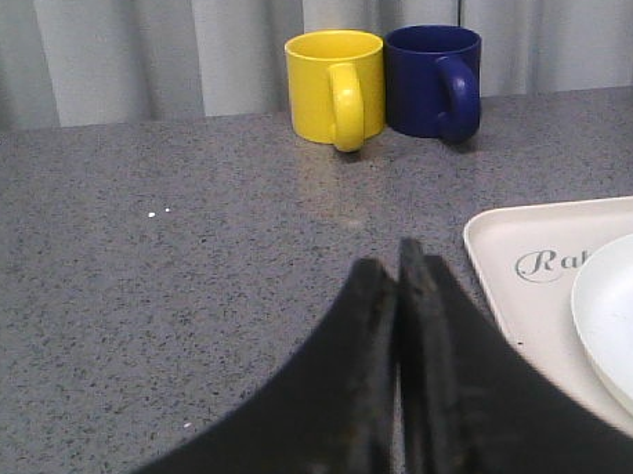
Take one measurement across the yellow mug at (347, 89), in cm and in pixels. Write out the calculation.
True size ≈ 8.4 cm
Edges: (289, 92), (383, 88)
Apparent size = √((383 - 289)² + (92 - 88)²) = 94 px
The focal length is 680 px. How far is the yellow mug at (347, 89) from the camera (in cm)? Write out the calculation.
Depth = focal length · true size / apparent size = 680 · 8.4 / 94 = 60.8 cm
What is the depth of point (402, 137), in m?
0.62
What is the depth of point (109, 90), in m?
0.66
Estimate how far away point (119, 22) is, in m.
0.64
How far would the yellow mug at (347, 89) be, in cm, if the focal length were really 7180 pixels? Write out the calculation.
Depth = focal length · true size / apparent size = 7180 · 8.4 / 94 = 641.6 cm
